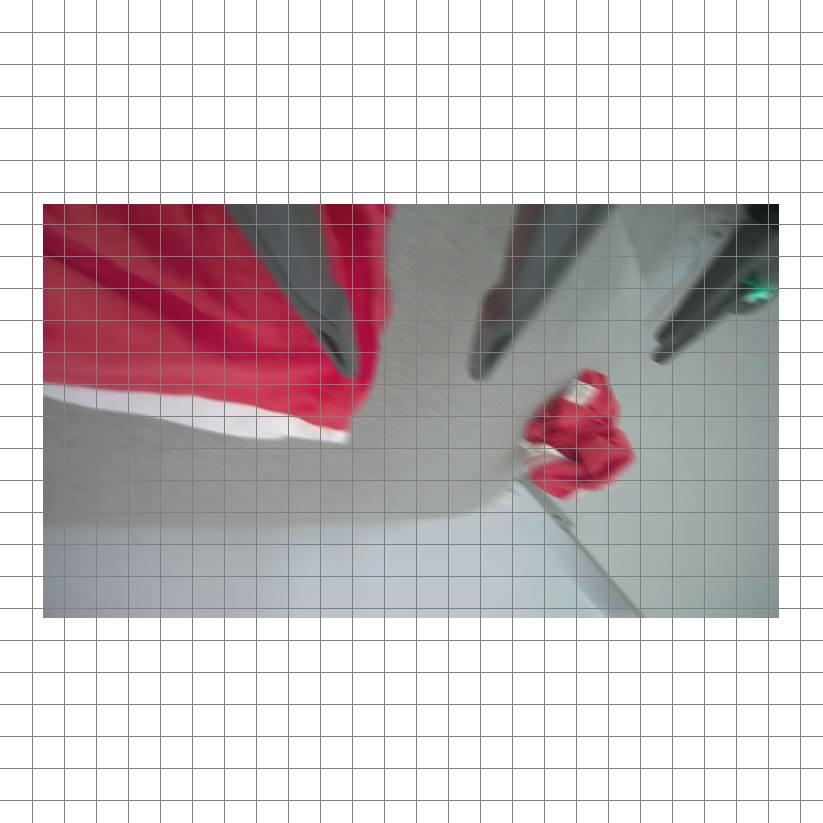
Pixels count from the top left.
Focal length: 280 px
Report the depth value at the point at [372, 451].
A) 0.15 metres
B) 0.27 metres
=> B) 0.27 metres
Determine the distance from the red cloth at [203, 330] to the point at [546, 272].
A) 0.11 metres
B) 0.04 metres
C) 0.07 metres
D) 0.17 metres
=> D) 0.17 metres
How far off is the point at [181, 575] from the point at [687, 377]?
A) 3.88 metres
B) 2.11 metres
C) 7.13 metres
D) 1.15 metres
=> D) 1.15 metres
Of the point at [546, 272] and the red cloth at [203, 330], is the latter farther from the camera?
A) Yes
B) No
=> A) Yes
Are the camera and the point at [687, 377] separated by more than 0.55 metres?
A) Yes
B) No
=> A) Yes
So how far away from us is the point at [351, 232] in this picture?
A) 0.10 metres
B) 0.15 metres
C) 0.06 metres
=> B) 0.15 metres
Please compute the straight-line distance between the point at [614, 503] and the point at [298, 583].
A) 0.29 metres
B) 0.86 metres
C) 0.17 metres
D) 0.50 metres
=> B) 0.86 metres
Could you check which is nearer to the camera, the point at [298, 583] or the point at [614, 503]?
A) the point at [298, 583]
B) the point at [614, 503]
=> A) the point at [298, 583]
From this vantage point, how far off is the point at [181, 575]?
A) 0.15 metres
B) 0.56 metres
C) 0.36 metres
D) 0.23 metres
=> C) 0.36 metres
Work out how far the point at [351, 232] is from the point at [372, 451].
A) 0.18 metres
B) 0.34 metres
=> A) 0.18 metres
